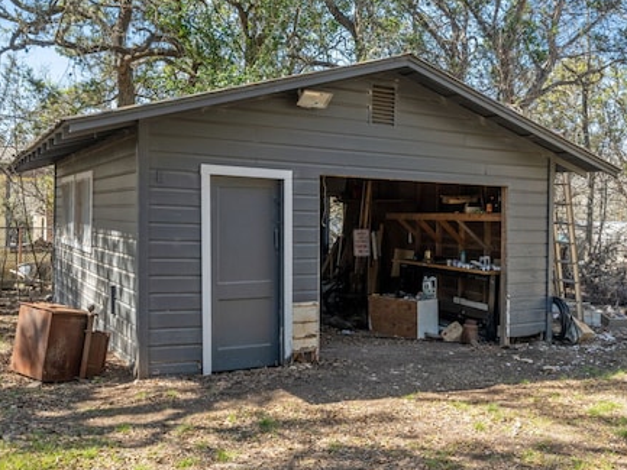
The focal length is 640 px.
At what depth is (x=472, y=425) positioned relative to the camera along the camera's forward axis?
506 centimetres

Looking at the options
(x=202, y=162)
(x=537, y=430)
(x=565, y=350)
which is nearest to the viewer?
(x=537, y=430)

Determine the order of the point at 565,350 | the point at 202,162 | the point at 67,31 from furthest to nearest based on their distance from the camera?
the point at 67,31, the point at 565,350, the point at 202,162

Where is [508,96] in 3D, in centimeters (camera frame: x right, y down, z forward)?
(463, -329, 1488)

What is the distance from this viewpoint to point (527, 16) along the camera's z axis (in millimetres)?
14581

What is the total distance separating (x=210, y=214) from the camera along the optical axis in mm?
6312

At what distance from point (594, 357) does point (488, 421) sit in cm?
317

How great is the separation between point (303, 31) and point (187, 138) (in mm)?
8228

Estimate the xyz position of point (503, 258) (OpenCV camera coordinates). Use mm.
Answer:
(2460, 299, 8237)

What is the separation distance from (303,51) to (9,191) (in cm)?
730

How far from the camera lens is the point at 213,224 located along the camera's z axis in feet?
20.9

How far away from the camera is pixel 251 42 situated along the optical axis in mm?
13296

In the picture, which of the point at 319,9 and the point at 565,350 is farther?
the point at 319,9

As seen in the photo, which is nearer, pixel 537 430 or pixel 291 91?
pixel 537 430

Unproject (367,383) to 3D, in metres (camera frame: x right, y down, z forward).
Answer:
(0.52, 1.44, 6.28)

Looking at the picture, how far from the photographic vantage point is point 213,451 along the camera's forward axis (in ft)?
14.5

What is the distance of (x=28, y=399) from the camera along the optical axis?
563 cm

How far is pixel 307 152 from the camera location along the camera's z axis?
681 cm

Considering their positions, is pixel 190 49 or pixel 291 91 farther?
pixel 190 49

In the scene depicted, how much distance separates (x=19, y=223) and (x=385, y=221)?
804cm

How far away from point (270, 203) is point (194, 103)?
1.34m

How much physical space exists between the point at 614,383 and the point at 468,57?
10.6 m

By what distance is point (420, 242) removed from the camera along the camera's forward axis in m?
10.7
